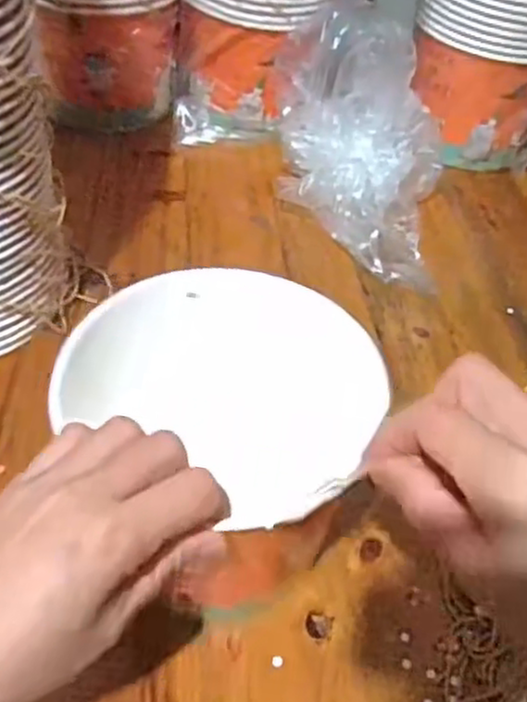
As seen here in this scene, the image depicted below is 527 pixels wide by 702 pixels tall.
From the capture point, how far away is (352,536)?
0.45 metres

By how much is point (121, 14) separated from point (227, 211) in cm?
21.0

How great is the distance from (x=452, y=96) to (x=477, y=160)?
75 mm

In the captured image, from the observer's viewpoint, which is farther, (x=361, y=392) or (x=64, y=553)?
(x=361, y=392)

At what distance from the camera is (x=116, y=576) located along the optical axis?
10.15 inches

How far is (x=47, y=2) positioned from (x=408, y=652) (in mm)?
604

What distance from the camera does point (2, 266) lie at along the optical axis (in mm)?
499

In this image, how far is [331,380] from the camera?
370 mm

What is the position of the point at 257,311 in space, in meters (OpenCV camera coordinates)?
(-0.003, -0.022, 0.394)

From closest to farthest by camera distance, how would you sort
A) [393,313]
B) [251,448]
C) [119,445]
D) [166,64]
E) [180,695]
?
[119,445]
[251,448]
[180,695]
[393,313]
[166,64]

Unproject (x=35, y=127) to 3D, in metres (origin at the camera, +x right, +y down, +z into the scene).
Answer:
(-0.147, -0.145, 0.465)

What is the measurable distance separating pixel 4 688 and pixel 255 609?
0.634 feet

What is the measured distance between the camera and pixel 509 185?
0.76m

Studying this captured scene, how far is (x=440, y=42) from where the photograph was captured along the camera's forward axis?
2.354ft

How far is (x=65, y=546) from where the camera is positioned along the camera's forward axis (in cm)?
25.0

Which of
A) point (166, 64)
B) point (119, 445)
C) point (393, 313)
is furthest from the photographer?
point (166, 64)

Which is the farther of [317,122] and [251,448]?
[317,122]

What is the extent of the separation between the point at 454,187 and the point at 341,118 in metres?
0.16

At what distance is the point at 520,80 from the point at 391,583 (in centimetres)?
52.7

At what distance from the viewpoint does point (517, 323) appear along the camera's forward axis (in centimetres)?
60.2

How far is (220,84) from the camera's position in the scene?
734 mm

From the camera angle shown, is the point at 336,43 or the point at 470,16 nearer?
the point at 336,43

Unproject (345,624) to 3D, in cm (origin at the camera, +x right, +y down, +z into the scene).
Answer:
(4.8, 15.8, 41.3)
